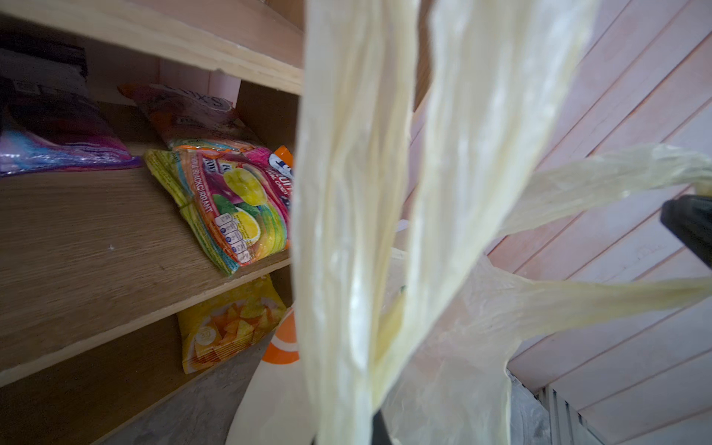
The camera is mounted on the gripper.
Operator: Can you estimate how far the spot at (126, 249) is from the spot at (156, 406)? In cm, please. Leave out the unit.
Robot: 17.1
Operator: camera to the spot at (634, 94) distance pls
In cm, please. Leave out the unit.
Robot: 45.9
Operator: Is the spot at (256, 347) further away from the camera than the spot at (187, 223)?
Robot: yes
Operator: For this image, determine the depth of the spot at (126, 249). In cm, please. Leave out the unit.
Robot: 17.1
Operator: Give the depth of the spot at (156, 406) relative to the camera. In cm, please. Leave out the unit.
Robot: 23.8
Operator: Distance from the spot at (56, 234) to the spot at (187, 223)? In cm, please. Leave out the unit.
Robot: 7.4
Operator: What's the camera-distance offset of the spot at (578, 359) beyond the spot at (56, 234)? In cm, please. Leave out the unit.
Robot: 40.1
